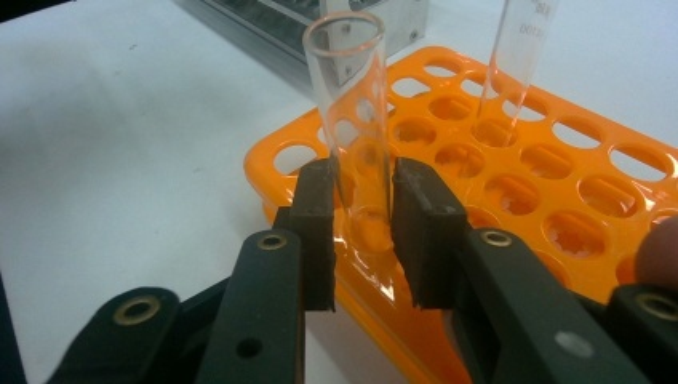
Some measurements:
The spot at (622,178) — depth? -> About 12.1 centimeters
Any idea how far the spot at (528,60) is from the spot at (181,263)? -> About 16.9 centimeters
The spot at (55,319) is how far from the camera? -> About 15.5 centimeters
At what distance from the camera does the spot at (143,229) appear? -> About 18.2 centimeters
